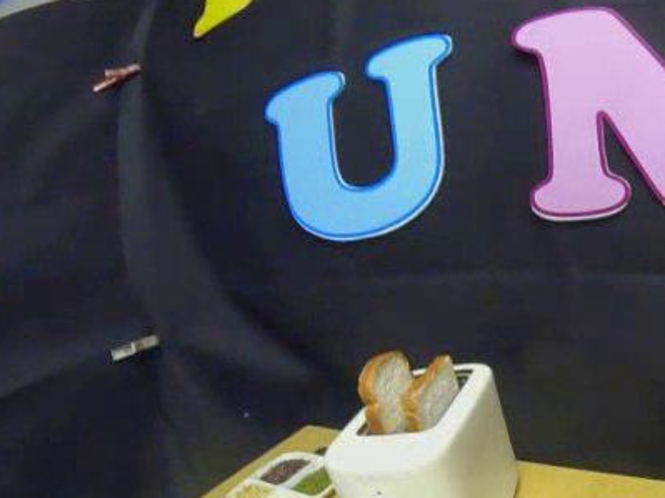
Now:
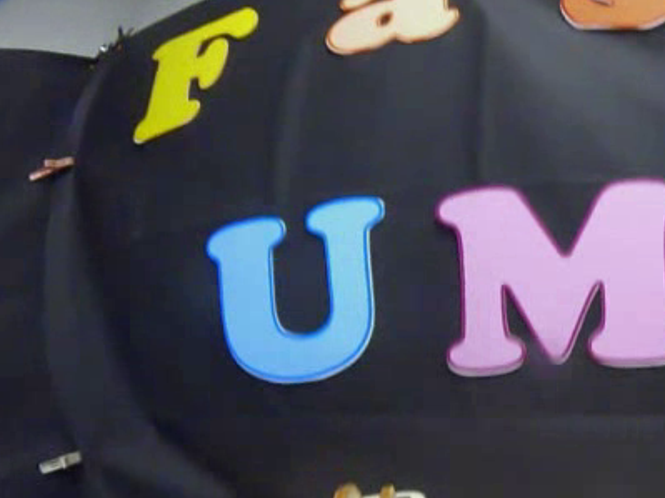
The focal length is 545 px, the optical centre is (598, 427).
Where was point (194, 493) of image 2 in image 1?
[272, 370]
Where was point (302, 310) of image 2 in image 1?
[365, 161]
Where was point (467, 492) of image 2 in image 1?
[555, 369]
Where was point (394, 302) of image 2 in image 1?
[466, 141]
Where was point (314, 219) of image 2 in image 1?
[374, 65]
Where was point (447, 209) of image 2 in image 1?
[525, 34]
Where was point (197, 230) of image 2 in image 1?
[255, 99]
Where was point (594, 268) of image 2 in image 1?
out of view
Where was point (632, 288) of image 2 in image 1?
out of view
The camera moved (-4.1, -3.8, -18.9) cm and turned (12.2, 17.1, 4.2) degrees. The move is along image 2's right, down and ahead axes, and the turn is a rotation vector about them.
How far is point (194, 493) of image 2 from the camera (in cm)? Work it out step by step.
Match in image 1: (272, 370)
Lens distortion: too large to triangulate
Depth: about 79.6 cm
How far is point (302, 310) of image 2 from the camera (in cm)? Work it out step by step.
Match in image 1: (365, 161)
Lens distortion: too large to triangulate
Depth: about 70.9 cm
